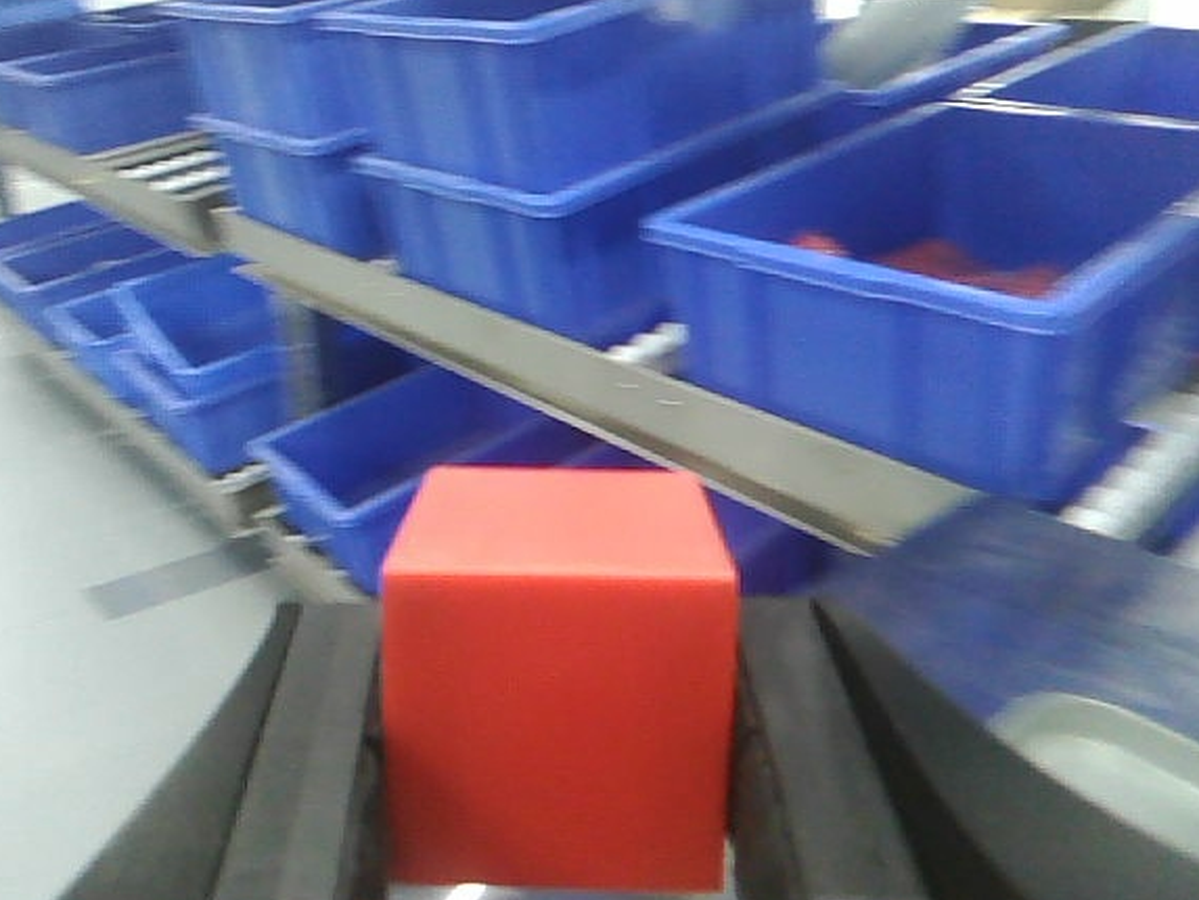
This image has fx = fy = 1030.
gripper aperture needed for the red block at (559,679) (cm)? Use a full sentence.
The physical width of the red block at (559,679) comes out to 3.5 centimetres.
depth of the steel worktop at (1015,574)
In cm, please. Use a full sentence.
Along the camera's viewing axis, the steel worktop at (1015,574) is 65.3 centimetres out.
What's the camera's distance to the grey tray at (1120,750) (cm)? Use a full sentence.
The distance between the lens and the grey tray at (1120,750) is 46.2 centimetres.
